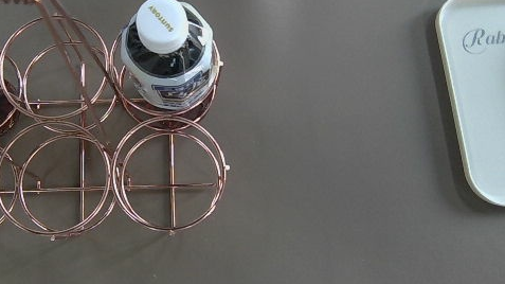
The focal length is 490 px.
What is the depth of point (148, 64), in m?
0.318
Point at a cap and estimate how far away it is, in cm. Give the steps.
Pixel: (161, 20)
Edges: (138, 30), (186, 18)
Apparent size = sqrt((186 - 138)**2 + (30 - 18)**2) = 49 px
Real size ~ 3.0 cm
Distance from the camera = focal length * real size / apparent size = 490 * 3.0 / 49 = 30.0 cm
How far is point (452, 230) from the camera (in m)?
0.473
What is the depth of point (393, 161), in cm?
48.8
